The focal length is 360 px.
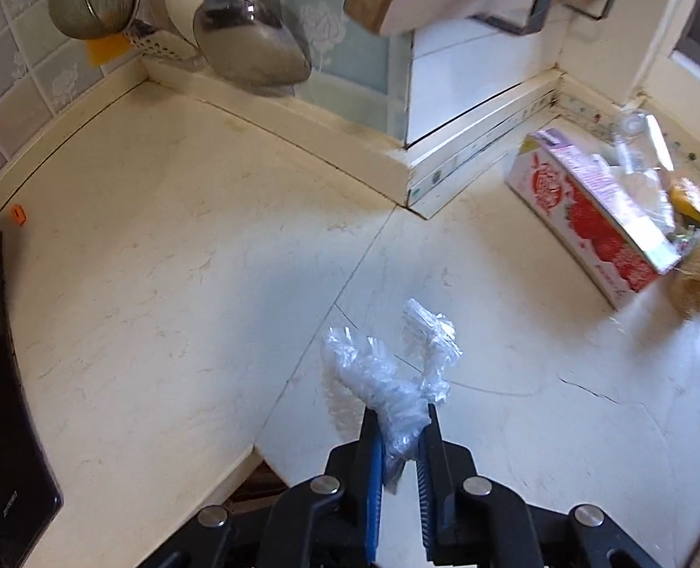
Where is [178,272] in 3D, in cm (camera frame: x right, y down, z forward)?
(-12.8, -1.1, 25.0)

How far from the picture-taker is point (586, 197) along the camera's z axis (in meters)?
0.199

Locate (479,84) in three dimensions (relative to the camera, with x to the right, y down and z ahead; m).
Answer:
(0.095, -0.160, 0.241)

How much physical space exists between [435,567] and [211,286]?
0.732ft

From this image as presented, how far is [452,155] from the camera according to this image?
0.259 metres

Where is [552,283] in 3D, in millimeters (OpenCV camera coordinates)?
(138, -3, 222)

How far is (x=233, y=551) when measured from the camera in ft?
0.194

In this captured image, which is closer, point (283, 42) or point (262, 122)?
point (283, 42)

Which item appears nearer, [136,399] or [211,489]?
[211,489]

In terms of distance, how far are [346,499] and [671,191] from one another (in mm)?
374

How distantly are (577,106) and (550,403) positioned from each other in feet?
1.109

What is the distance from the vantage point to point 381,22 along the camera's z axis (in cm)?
11.2

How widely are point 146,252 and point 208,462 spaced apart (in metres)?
0.174

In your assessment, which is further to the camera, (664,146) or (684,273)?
(664,146)

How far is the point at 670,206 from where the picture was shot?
0.238 m

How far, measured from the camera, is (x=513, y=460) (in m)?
0.168

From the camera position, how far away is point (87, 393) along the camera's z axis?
20.8 cm

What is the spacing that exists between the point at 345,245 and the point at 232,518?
0.652ft

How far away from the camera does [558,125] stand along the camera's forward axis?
31.7 cm

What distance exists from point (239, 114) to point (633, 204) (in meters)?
0.362

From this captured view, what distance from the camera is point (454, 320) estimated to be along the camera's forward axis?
214 mm
